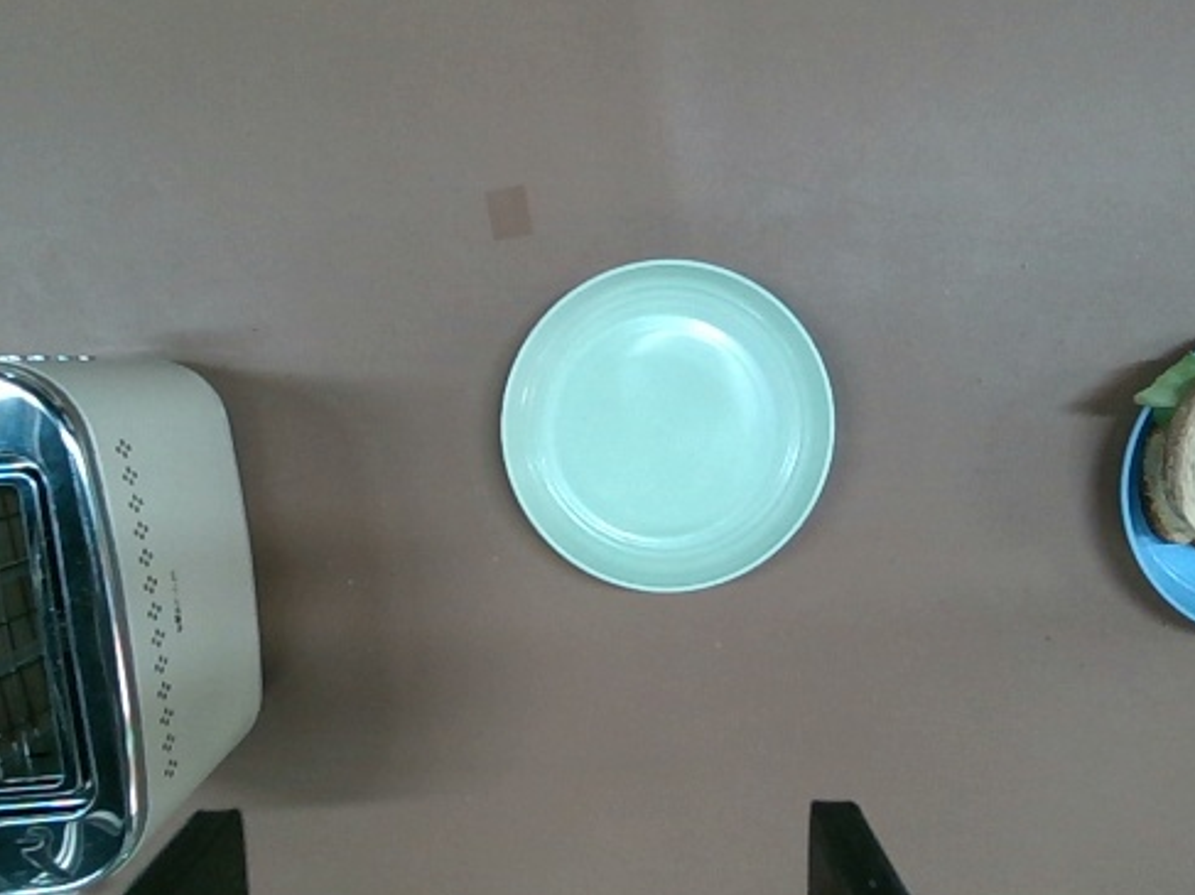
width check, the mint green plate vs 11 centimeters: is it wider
yes
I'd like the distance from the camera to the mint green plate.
58.6 centimeters
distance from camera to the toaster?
44.3 centimeters
